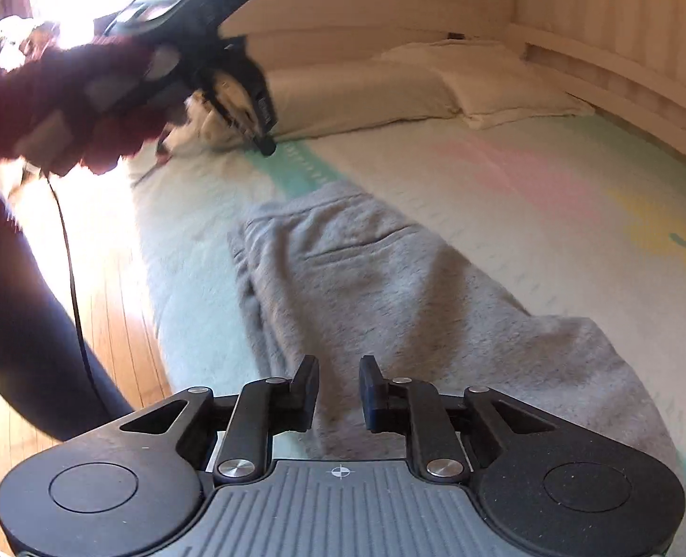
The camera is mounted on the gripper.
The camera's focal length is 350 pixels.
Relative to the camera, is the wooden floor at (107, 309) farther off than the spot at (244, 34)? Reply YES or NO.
YES
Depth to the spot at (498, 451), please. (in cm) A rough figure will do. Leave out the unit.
6
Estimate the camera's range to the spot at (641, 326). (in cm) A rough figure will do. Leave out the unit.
26
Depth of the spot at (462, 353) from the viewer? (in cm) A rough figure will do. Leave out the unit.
24
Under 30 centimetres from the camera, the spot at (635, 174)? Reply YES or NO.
NO
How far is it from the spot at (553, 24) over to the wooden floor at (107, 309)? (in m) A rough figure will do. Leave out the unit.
1.89
